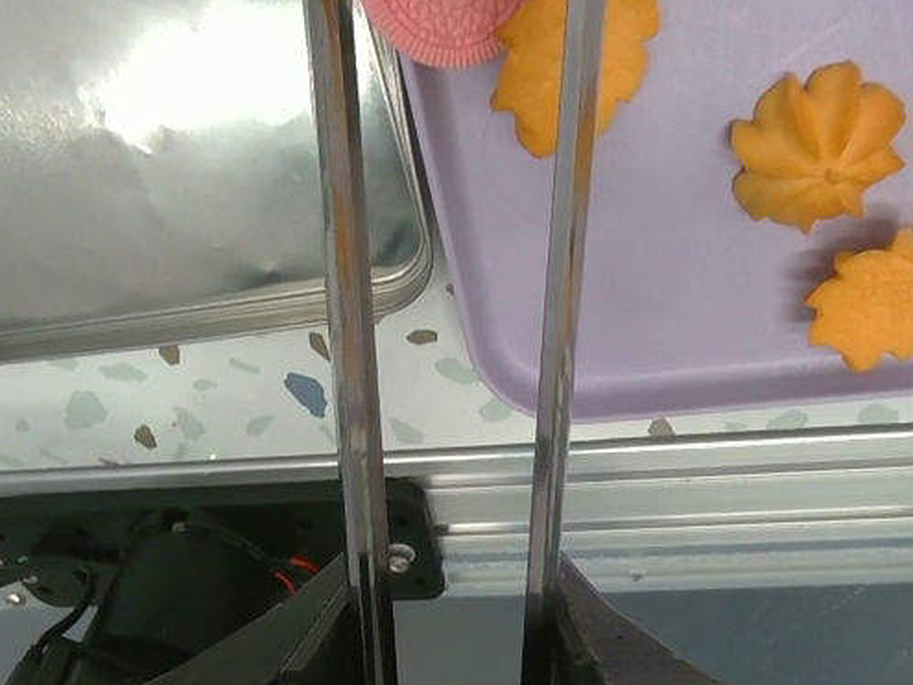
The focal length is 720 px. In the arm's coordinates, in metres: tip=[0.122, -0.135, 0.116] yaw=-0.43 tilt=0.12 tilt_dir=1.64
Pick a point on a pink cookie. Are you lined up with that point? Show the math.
Pink cookie: at (441, 28)
Going straight down, the gripper lands at: (487, 302)
Offset right in the image ≈ -0.009 m
Offset up in the image ≈ 0.078 m
Image right, in the arm's axes = (cos(yaw), sin(yaw)) = (cos(-0.43), sin(-0.43)) = (0.909, -0.417)
Image up, in the arm's axes = (-sin(yaw), cos(yaw)) = (0.417, 0.909)
Move = offset right · image right + offset up · image up = -0.009 · (0.909, -0.417) + 0.078 · (0.417, 0.909) = (0.024, 0.075) m
Target = tip + move = (0.122, -0.135) + (0.024, 0.075) = (0.146, -0.060) m
Distance to move = √(0.024² + 0.075²) = 0.079 m
Lined up (within 0.02 m)? 0.079 ≥ 0.02, so no
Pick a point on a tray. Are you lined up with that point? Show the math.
Tray: at (696, 287)
Going straight down, the gripper lands at: (487, 302)
Offset right in the image ≈ 0.063 m
Offset up in the image ≈ 0.006 m
Image right, in the arm's axes = (cos(yaw), sin(yaw)) = (cos(-0.43), sin(-0.43)) = (0.909, -0.417)
Image up, in the arm's axes = (-sin(yaw), cos(yaw)) = (0.417, 0.909)
Move = offset right · image right + offset up · image up = 0.063 · (0.909, -0.417) + 0.006 · (0.417, 0.909) = (0.060, -0.021) m
Target = tip + move = (0.122, -0.135) + (0.060, -0.021) = (0.182, -0.156) m
Distance to move = √(0.060² + (-0.021)²) = 0.064 m
Lined up (within 0.02 m)? 0.064 ≥ 0.02, so no
